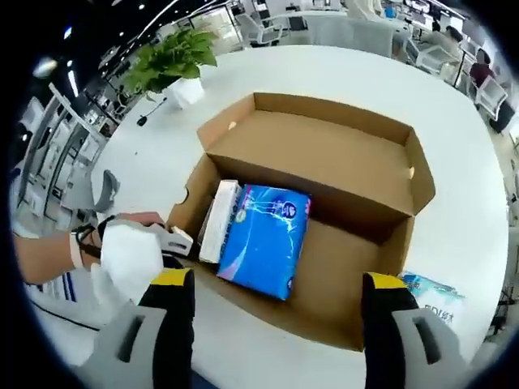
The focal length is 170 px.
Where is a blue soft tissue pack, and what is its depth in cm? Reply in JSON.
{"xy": [260, 257], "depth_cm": 18.9}
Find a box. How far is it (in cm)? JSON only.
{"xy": [229, 190], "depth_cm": 23.0}
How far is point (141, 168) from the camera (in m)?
0.449
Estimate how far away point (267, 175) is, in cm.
21.7
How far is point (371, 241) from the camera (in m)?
0.212
